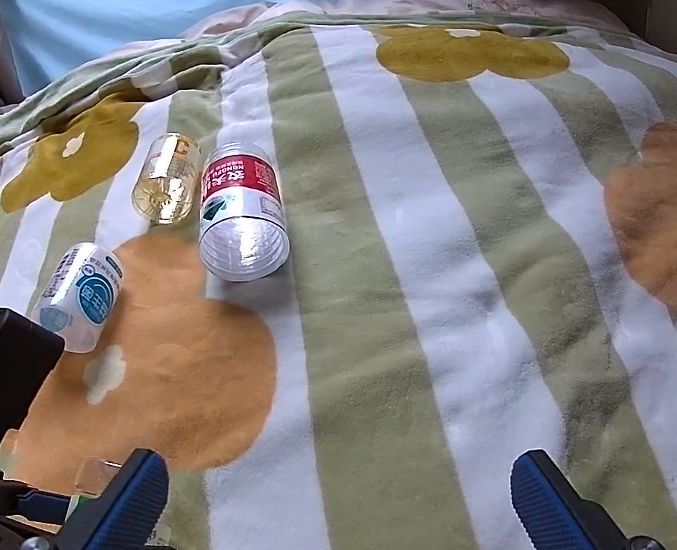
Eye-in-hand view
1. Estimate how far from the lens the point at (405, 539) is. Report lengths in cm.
roughly 19.1 cm
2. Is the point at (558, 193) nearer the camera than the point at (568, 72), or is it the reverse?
the point at (558, 193)
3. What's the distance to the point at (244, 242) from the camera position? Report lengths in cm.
roughly 28.7 cm
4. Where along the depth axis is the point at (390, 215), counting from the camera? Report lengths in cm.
roughly 33.6 cm
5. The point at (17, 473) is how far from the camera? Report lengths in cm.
roughly 23.3 cm
